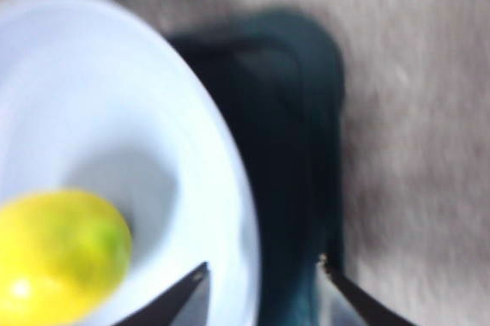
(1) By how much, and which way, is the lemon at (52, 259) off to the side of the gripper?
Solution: From here, 0.072 m left.
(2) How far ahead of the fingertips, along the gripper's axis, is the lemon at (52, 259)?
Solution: Something like 0.010 m.
